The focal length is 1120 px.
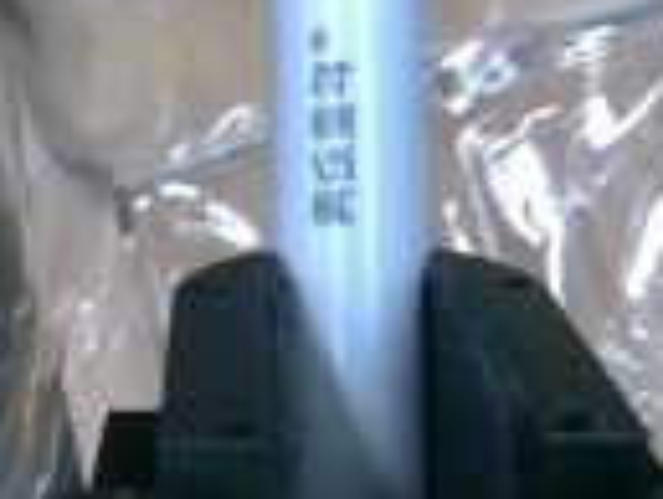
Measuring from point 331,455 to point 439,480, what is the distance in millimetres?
11

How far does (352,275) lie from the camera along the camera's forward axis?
105 millimetres

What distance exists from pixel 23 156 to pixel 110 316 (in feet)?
0.186

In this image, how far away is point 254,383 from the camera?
3.24 inches

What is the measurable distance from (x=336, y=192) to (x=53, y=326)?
222 millimetres

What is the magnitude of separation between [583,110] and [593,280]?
5.0 cm

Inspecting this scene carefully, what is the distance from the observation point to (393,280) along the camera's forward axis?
0.350 feet

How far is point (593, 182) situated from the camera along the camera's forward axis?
0.321 m

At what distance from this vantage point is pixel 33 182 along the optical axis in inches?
12.78

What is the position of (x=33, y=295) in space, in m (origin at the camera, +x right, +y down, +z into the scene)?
(-0.087, 0.014, 0.320)

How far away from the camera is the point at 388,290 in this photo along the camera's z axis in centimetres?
10.6

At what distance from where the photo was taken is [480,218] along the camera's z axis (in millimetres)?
319

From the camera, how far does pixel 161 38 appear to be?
33.6cm

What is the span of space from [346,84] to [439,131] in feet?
0.720

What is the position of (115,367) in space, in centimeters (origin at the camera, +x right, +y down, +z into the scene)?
(-6.1, 3.3, 30.9)

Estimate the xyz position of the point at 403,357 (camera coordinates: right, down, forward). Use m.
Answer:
(0.007, 0.010, 0.106)

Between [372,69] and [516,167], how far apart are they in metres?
0.218

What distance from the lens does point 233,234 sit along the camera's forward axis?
0.319 m
